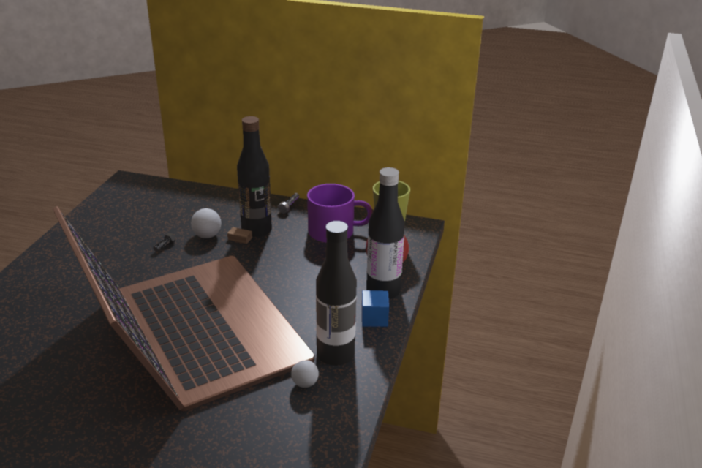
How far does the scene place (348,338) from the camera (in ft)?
3.711

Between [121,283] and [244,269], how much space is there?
8.44 inches

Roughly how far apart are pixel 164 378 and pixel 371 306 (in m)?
0.348

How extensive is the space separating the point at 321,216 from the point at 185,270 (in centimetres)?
26.8

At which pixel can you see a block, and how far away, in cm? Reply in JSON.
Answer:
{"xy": [375, 308], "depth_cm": 121.0}

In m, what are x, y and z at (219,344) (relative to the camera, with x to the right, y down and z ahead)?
(-0.205, 0.171, 1.168)

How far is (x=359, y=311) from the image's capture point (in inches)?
49.77

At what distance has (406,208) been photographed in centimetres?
139.5

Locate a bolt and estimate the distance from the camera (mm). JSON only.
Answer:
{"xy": [165, 241], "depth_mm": 1410}

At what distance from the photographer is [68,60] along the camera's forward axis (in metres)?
4.350

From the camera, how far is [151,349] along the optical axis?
44.24 inches

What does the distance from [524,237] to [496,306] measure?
49.4 cm

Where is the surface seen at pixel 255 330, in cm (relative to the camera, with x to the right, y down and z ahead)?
(-15.2, 15.4, 119.8)

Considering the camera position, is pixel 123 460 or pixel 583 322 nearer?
pixel 123 460

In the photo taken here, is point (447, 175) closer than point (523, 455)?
Yes

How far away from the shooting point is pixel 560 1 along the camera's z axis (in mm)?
5358

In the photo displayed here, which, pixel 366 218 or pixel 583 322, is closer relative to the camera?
pixel 366 218

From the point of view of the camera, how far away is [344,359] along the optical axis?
45.20 inches

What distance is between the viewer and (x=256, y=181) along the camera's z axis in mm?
1389
